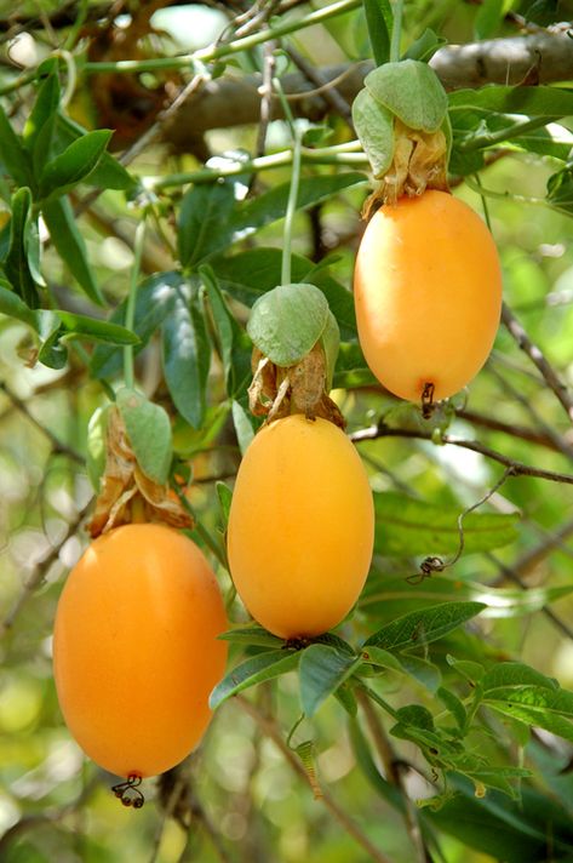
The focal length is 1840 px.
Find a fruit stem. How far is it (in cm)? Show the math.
Pixel: (132, 302)
Edge pixels: (126, 386), (143, 216)
Size in the image = √((143 − 126)² + (386 − 216)²) = 171 px
Physical size ≈ 4.7 cm
Depth = focal length × physical size / size in the image = 1840 × 4.7 / 171 = 50.6 cm
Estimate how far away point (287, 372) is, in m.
0.446
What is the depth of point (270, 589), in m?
0.411
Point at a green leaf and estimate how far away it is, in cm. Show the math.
Pixel: (187, 354)
Edge pixels: (182, 284), (193, 427)
Size in the image = √((193 − 182)² + (427 − 284)²) = 143 px
Physical size ≈ 4.2 cm
Depth = focal length × physical size / size in the image = 1840 × 4.2 / 143 = 54.0 cm
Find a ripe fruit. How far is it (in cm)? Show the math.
Pixel: (138, 647)
Edge pixels: (131, 773), (145, 524)
Size in the image = √((145 − 131)² + (773 − 524)²) = 249 px
Physical size ≈ 6.1 cm
Depth = focal length × physical size / size in the image = 1840 × 6.1 / 249 = 45.1 cm
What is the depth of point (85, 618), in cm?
44.7
